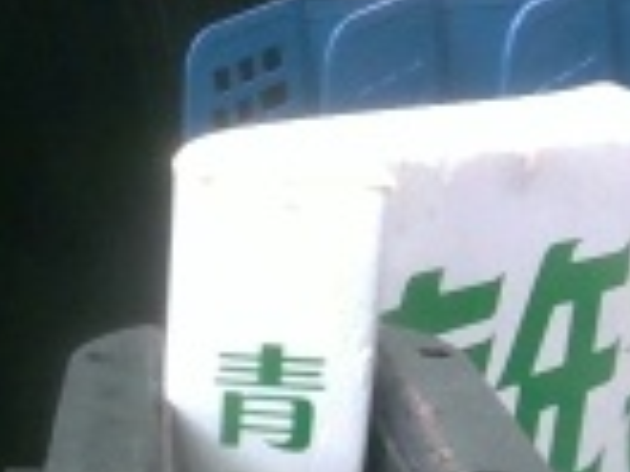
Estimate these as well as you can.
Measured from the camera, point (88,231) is 1548 mm away.
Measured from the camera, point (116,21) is 1531 mm away.
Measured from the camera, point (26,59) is 1440 mm away.
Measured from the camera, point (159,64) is 1532 mm away.
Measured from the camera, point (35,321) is 1482 mm away.
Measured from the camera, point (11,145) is 1428 mm away.
